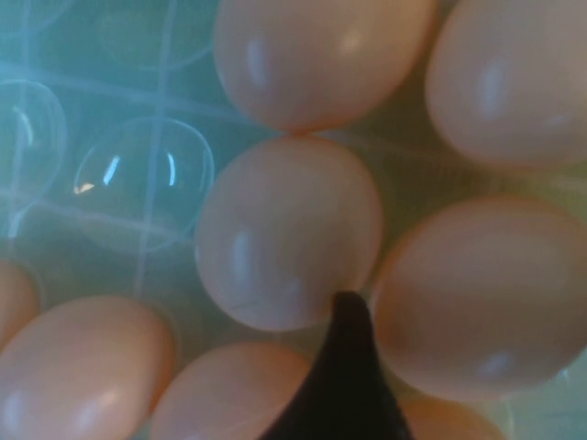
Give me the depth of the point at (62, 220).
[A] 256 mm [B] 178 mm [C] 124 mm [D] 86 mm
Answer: [B]
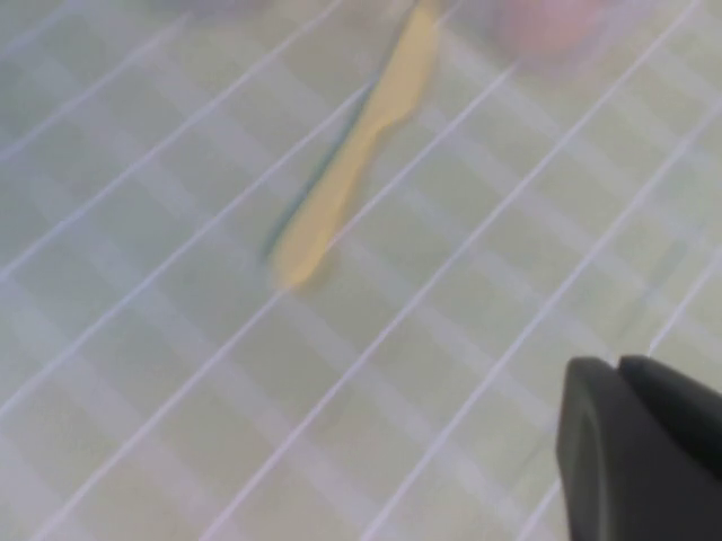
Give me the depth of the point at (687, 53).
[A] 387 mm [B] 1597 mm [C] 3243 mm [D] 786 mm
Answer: [A]
